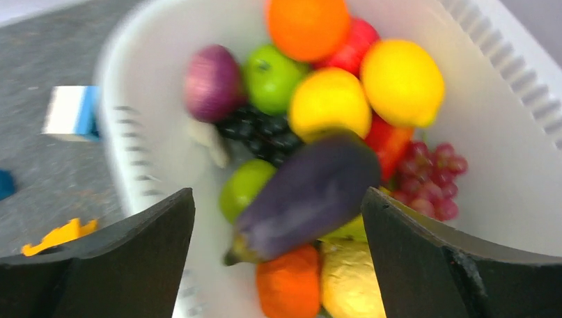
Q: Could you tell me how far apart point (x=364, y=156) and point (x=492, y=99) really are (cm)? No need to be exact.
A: 11 cm.
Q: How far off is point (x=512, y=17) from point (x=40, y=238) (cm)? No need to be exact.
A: 51 cm.
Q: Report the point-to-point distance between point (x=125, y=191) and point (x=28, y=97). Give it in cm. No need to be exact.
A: 34 cm.
